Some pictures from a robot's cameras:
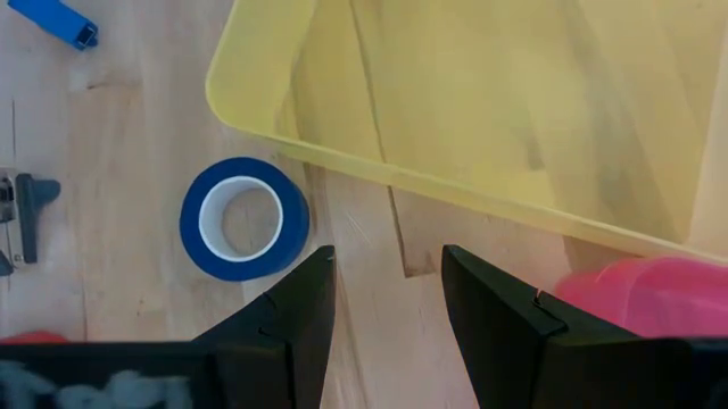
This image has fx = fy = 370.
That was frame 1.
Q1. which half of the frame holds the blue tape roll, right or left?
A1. left

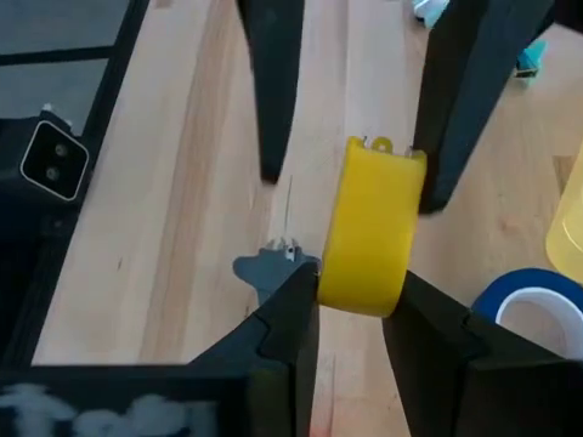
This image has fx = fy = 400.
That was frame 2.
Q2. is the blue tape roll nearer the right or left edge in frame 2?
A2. right

